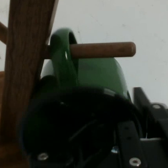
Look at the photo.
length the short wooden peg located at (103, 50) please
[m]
0.045 m
